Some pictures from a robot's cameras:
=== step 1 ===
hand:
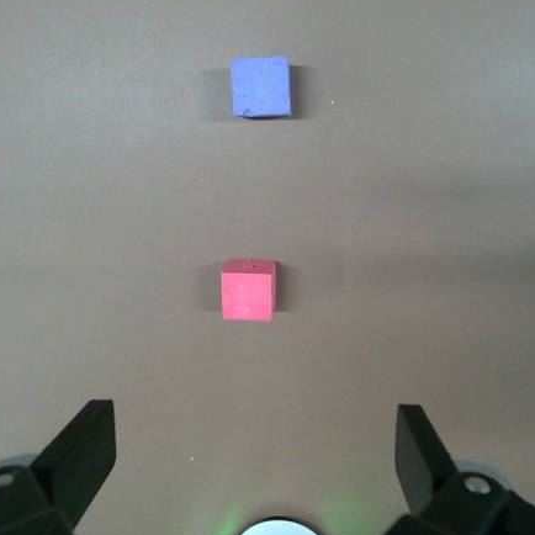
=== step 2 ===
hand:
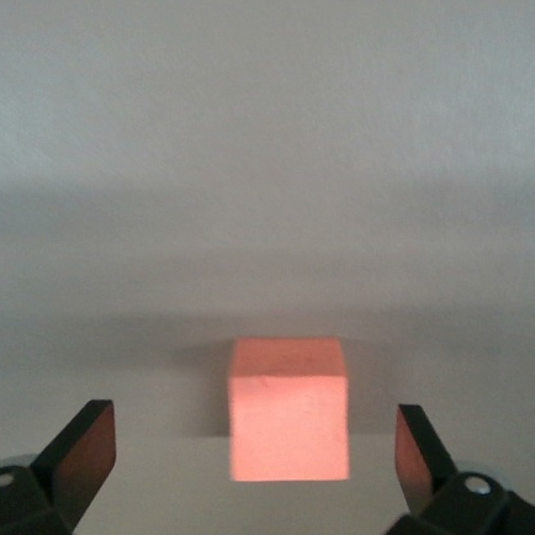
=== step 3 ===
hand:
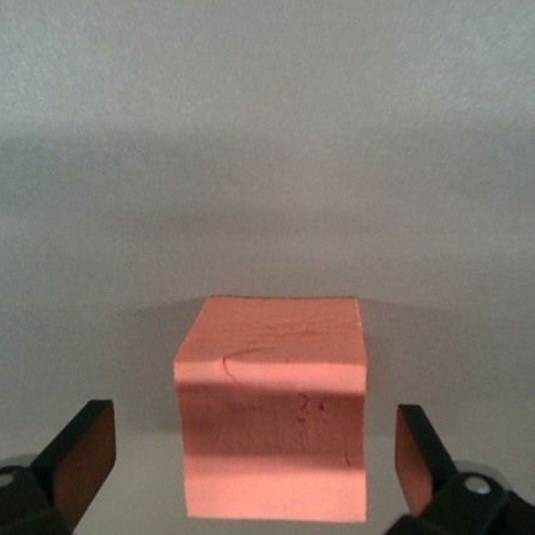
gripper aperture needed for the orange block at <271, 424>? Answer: 0.057 m
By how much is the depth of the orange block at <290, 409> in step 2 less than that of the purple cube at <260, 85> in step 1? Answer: 0.271 m
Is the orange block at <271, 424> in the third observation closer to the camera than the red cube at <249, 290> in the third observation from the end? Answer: Yes
